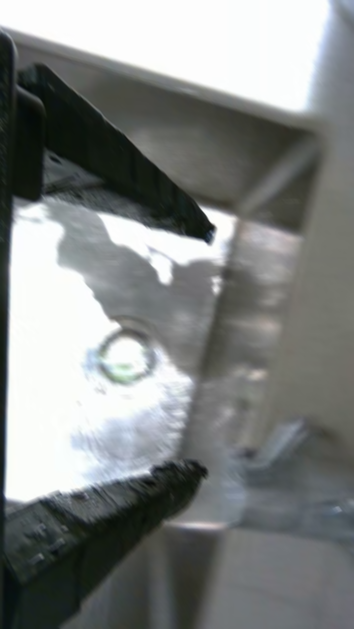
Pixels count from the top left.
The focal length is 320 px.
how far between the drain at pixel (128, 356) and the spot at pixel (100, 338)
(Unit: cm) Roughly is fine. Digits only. 5
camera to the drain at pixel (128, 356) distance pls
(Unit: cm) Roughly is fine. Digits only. 48
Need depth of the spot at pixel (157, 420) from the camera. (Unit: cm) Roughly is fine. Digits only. 48
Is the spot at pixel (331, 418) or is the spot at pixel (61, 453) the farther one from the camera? spot at pixel (61, 453)
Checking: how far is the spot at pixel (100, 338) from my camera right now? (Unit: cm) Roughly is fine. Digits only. 48
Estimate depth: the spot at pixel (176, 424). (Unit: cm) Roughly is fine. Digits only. 48
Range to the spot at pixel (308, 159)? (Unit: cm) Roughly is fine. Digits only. 27
